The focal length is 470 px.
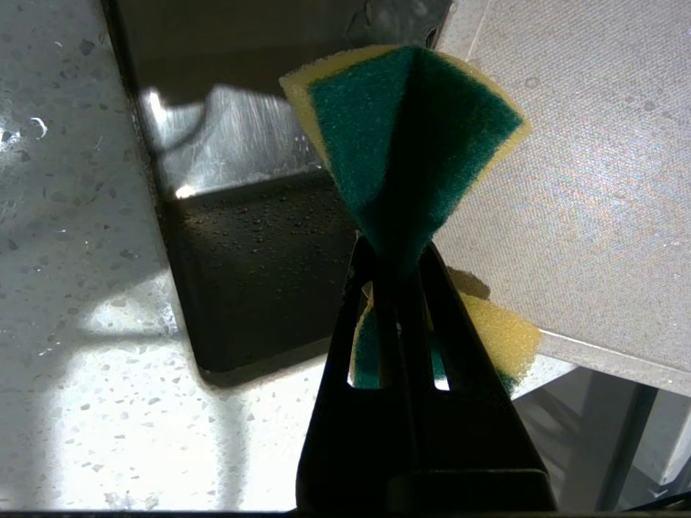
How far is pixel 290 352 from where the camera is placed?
0.234 metres

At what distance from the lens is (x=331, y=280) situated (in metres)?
0.291

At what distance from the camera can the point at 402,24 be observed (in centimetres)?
40.0

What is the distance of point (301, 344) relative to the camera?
0.239 metres

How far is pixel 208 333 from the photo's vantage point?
0.249 m

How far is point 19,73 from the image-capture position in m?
0.135

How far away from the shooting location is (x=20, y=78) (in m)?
0.136

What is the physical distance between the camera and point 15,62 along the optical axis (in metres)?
0.134

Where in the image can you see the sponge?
(406, 136)
